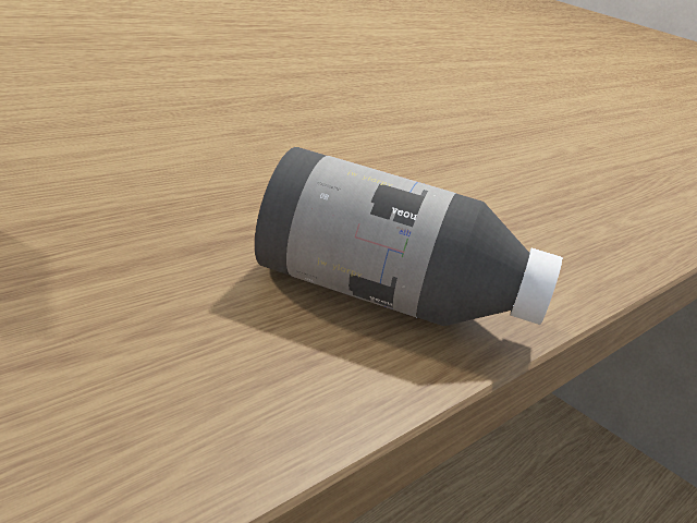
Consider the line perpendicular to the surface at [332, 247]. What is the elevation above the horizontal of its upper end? About 6°.
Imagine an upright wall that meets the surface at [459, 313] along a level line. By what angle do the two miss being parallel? About 24°.
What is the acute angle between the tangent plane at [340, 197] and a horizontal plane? About 42°.
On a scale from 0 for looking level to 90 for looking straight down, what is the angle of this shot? About 27°.
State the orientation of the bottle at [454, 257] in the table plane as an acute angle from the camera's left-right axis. About 18°.
